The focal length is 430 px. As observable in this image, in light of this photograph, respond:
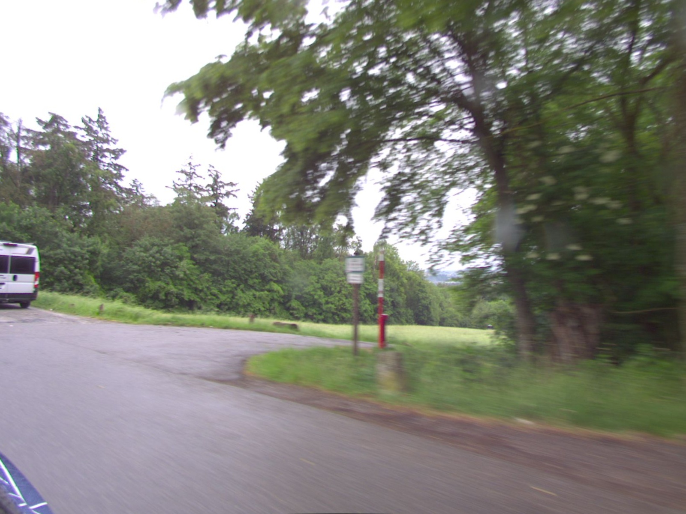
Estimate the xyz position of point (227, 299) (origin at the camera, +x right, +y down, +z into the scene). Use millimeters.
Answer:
(-18013, 6450, 66799)

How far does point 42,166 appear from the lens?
178 feet

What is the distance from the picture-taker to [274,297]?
73148 millimetres

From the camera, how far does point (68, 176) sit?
59.3 metres

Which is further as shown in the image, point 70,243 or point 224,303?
point 224,303

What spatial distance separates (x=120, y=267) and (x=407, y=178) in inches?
2411

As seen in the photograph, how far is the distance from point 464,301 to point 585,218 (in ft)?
25.1

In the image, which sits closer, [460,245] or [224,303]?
[460,245]

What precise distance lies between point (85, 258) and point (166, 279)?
1064 cm

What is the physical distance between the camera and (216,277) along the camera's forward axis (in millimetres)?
68431

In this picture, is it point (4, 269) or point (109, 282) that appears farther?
point (109, 282)

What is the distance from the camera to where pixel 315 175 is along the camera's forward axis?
7997mm

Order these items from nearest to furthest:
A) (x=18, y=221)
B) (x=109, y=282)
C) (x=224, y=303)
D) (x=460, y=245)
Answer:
(x=460, y=245) < (x=18, y=221) < (x=109, y=282) < (x=224, y=303)

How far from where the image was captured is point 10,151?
5527 centimetres

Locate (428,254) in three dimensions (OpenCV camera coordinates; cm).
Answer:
(267, -9, 1327)

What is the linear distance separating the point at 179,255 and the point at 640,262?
2476 inches

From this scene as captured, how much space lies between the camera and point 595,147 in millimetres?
7923

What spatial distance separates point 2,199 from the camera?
167 ft

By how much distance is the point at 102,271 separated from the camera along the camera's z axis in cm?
5574

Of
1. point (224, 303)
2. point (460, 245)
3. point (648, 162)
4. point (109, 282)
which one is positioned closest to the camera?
point (648, 162)

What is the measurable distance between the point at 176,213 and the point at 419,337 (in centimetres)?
5848

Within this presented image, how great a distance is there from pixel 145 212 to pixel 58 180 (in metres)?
11.6

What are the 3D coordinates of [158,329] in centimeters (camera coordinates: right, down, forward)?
(-555, 210, 1285)
